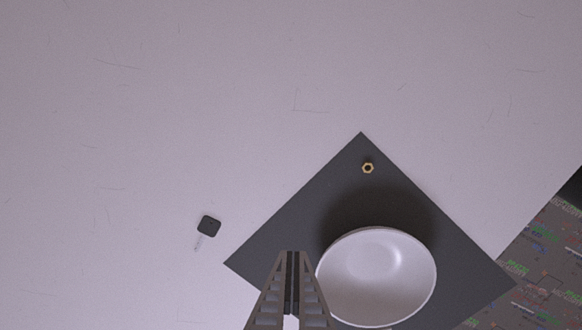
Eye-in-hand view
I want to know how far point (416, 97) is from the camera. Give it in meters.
roughly 0.408 metres

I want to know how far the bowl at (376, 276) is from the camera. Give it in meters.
roughly 0.495 metres

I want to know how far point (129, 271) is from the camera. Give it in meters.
roughly 0.502 metres

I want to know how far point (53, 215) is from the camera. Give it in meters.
roughly 0.470 metres

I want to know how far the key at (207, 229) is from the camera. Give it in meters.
roughly 0.472 metres

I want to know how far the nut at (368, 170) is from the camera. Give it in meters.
roughly 0.436 metres

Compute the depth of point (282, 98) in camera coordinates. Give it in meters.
roughly 0.410 metres

